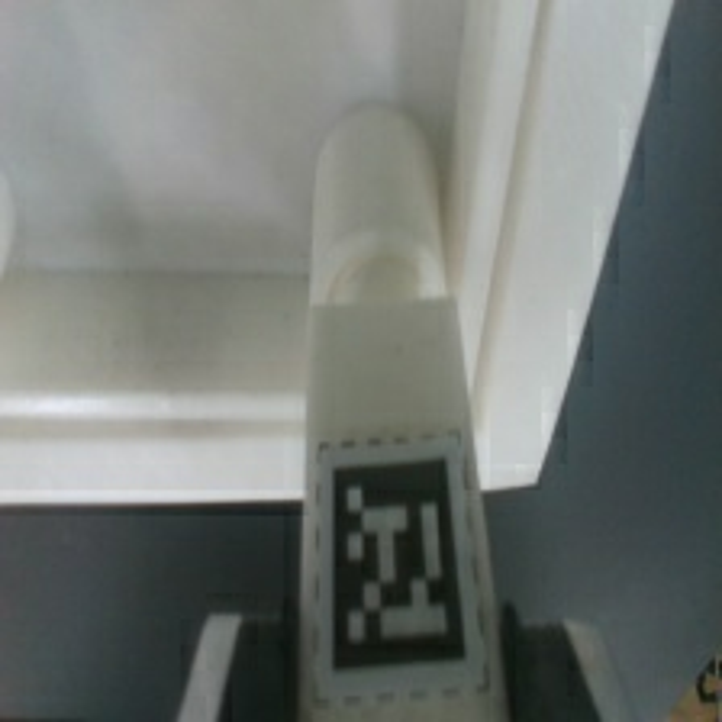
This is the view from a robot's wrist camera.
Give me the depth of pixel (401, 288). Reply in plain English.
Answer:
The depth of pixel (401, 288) is 11.6 cm.
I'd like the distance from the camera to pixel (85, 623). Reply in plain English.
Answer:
The camera sees pixel (85, 623) at a depth of 27.6 cm.
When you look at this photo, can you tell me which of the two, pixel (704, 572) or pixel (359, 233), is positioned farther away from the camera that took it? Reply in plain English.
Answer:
When pixel (704, 572) and pixel (359, 233) are compared by camera distance, the farther is pixel (704, 572).
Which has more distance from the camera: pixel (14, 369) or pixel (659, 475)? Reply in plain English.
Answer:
Of pixel (659, 475) and pixel (14, 369), the one farther from the camera is pixel (659, 475).
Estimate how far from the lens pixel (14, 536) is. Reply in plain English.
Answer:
In this image, the depth of pixel (14, 536) is roughly 23.3 cm.
